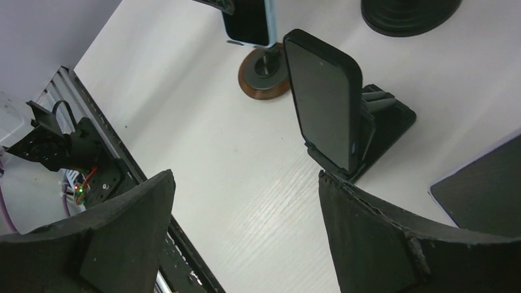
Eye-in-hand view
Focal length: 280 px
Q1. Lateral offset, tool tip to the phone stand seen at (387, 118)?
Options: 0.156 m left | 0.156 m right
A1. 0.156 m right

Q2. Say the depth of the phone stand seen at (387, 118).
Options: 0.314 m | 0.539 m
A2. 0.314 m

